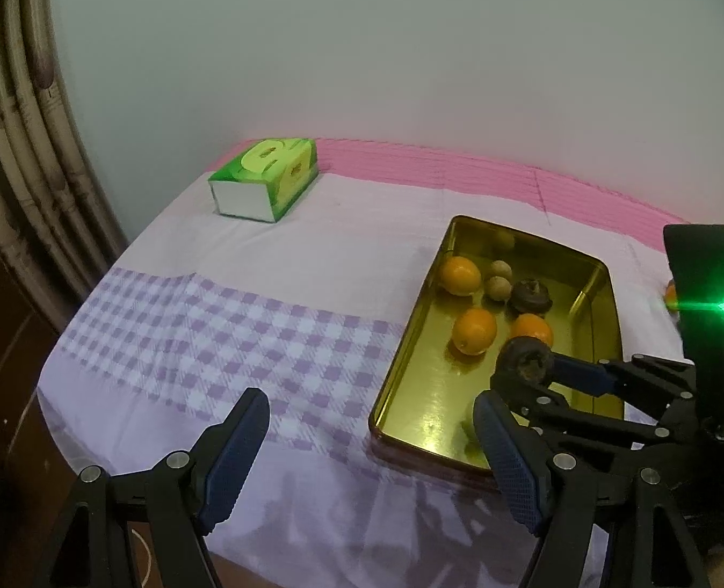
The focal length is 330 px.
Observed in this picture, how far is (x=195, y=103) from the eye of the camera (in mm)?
560

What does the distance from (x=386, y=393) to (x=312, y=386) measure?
2.72 inches

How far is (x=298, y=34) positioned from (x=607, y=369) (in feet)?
2.015

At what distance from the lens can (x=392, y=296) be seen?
311mm

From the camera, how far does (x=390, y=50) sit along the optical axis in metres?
0.425

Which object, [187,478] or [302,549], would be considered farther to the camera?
[302,549]

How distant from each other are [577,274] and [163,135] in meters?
0.869

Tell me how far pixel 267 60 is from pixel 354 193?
0.334 metres

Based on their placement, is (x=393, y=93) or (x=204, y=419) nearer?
(x=204, y=419)

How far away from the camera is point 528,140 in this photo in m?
0.471

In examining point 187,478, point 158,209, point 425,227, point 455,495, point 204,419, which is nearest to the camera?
point 187,478

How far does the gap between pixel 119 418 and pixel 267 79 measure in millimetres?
582

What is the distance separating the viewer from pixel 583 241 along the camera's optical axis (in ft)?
1.202

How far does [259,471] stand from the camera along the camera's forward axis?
0.191 meters

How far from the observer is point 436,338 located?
27.6cm

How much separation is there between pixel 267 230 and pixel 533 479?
0.376 metres

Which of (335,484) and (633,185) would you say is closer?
(335,484)

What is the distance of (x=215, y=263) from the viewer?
34.1cm

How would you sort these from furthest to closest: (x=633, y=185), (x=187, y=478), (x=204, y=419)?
(x=633, y=185), (x=204, y=419), (x=187, y=478)

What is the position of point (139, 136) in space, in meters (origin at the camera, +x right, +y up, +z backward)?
(-0.578, 0.412, -0.644)

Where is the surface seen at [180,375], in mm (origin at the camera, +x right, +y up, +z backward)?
(-146, -64, -231)

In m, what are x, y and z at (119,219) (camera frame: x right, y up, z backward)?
(-0.849, 0.267, -0.909)

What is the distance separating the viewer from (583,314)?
0.286 m
